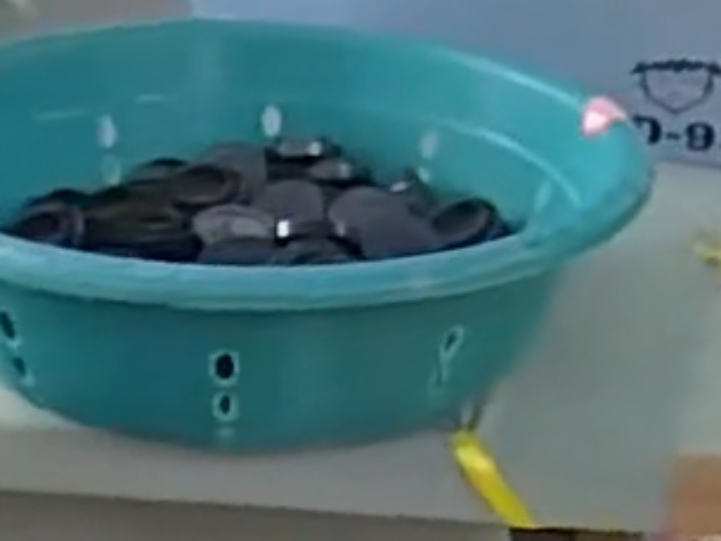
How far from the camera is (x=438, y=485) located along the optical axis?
0.518 m

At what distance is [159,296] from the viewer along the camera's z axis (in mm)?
419

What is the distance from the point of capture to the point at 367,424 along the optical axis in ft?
1.650

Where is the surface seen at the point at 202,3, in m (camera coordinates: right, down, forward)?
(-0.083, -0.140, 0.807)

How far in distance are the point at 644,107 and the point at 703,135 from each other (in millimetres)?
34

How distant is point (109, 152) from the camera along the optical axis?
24.32 inches

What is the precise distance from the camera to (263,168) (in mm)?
615

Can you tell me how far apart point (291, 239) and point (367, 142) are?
10.9 centimetres

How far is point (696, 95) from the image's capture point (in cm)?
73.4

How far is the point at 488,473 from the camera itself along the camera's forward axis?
1.640ft

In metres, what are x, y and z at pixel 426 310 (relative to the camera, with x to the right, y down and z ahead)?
(0.020, 0.012, 0.463)

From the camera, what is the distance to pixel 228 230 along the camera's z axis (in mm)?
554

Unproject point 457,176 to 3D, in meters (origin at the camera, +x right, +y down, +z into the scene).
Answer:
(0.039, -0.038, 0.623)

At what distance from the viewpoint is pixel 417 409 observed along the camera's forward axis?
49.9 cm

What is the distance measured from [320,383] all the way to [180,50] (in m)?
0.166
